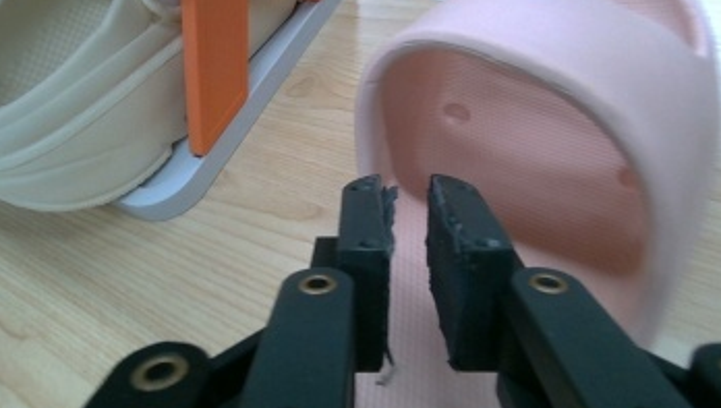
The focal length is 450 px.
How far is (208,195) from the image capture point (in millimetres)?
201

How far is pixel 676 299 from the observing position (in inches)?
5.54

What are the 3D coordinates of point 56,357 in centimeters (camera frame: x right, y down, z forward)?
(-11.6, 5.9, 17.5)

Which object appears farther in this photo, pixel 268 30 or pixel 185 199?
pixel 268 30

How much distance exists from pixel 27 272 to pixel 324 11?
0.627ft

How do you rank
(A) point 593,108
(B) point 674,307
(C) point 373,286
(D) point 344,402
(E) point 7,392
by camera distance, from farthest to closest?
1. (E) point 7,392
2. (B) point 674,307
3. (A) point 593,108
4. (C) point 373,286
5. (D) point 344,402

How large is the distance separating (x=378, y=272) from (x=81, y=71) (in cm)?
14.7

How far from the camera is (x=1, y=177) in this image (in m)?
0.166

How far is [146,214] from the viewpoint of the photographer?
19.6cm

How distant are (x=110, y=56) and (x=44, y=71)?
2.32 inches

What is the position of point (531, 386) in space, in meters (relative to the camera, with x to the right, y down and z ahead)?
(0.025, 0.026, 0.065)

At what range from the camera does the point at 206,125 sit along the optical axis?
19.1cm

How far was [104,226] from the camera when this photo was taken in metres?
0.204

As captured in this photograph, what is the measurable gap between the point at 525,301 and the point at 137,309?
0.161 meters

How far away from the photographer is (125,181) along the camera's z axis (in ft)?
0.614

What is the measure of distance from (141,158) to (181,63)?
0.043 m

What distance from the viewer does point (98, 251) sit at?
0.198 meters

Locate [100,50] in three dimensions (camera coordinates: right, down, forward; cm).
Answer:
(-9.5, -5.6, 16.4)

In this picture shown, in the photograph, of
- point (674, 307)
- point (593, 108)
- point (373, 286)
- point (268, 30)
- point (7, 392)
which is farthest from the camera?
point (268, 30)

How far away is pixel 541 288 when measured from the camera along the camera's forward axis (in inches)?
2.73

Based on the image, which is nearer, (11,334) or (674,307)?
(674,307)

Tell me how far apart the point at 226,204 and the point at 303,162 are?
0.124 ft

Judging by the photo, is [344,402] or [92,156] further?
[92,156]
